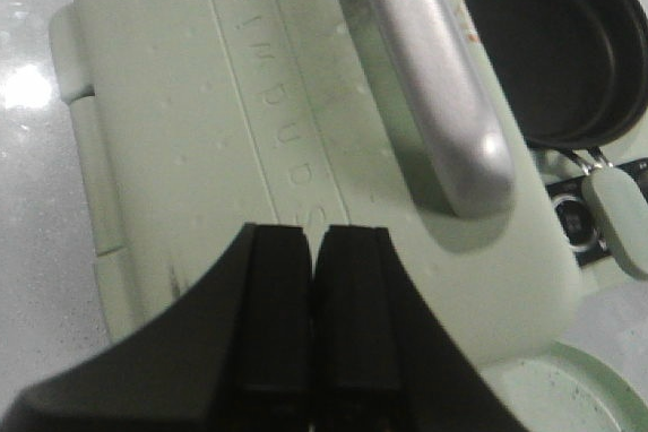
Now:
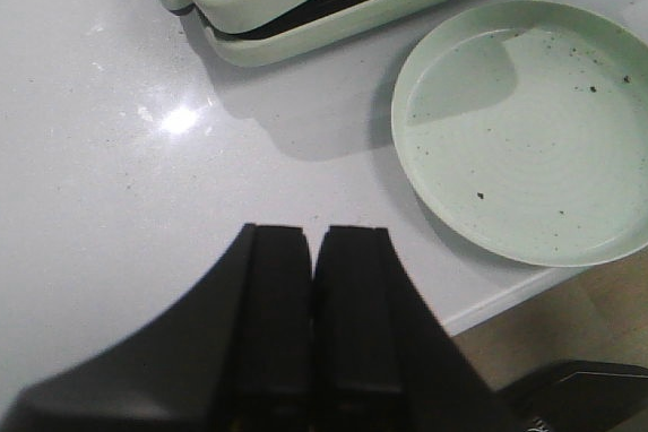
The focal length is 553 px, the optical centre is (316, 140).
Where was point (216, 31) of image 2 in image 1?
hidden
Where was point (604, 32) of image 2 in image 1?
[611, 382]
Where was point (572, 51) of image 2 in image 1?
[575, 392]
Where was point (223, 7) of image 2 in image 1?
out of view
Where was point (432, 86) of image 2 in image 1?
hidden
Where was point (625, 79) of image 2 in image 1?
out of view
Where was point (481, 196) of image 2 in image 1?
out of view
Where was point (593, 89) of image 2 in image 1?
out of view
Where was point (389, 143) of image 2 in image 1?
out of view
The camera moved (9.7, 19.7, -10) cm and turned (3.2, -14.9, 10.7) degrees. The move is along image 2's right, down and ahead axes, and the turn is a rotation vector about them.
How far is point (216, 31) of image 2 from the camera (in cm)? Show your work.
In image 1: hidden, so can't triangulate
Estimated depth ~ 34.1 cm
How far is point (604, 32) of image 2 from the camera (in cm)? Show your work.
In image 1: (611, 382)
Lens distortion: small
Without the rotation = (611, 382) rotated by (-3.2, 14.9, -10.7) degrees = (902, 389)
Shift in y = 389 - 32 = 357 px
Pixels from centre = 389 - 140 = 249 px
Depth = (focal length * move down - pixels from centre * move ahead) / shift = (553 * 19.7 - 249 * (-10)) / 357 = (10894.1 - (-2490)) / 357 = 13384.1 / 357 = 37.5 cm
